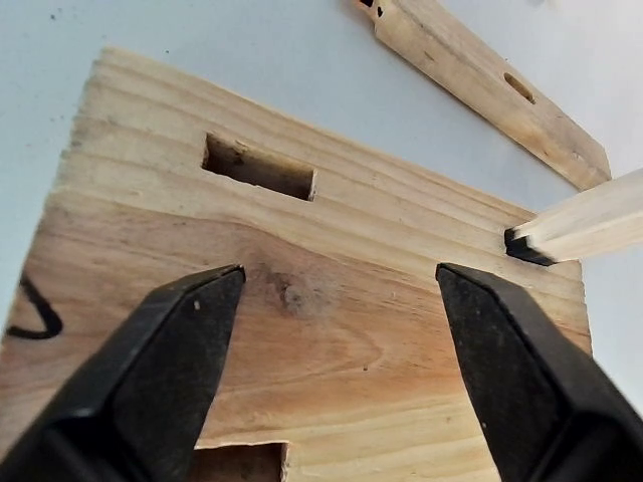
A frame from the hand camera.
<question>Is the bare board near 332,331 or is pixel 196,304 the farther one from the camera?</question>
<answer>The bare board near 332,331 lies farther out.</answer>
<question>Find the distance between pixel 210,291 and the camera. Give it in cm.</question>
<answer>About 7.8 cm from the camera.</answer>
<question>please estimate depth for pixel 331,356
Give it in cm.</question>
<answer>The depth is 10.8 cm.</answer>
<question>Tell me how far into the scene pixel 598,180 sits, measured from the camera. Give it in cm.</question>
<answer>It's roughly 23.1 cm from the lens.</answer>
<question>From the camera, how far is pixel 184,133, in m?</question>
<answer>About 0.104 m from the camera.</answer>
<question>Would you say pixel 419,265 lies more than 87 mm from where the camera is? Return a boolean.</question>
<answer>true</answer>
